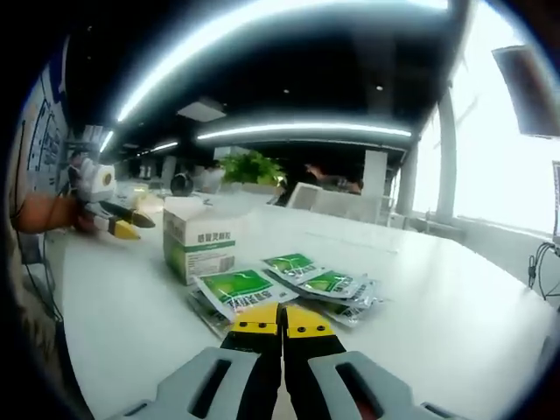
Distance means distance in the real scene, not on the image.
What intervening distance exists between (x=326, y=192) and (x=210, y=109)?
340.1cm

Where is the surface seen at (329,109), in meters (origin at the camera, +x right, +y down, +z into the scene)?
(0.780, -2.043, 3.105)

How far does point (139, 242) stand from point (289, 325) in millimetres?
324

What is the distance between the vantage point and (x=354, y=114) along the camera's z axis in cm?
308.0

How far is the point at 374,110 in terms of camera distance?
2823 millimetres

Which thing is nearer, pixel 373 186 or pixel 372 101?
pixel 372 101

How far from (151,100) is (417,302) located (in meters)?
4.56

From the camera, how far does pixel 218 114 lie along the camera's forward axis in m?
3.38

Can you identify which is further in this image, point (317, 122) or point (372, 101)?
point (317, 122)

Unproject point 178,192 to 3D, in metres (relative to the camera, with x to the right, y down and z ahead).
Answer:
(-0.399, -0.084, 0.578)

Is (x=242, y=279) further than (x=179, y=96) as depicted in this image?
No

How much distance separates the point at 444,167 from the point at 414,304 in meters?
2.74

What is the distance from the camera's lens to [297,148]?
4655 millimetres

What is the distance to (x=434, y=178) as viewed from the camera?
2.34 m

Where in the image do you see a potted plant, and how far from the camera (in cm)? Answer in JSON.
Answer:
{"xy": [249, 166], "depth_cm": 90.9}

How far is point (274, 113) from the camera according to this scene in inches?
135.33

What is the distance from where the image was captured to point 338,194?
4.068 feet

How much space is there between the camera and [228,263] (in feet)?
0.73
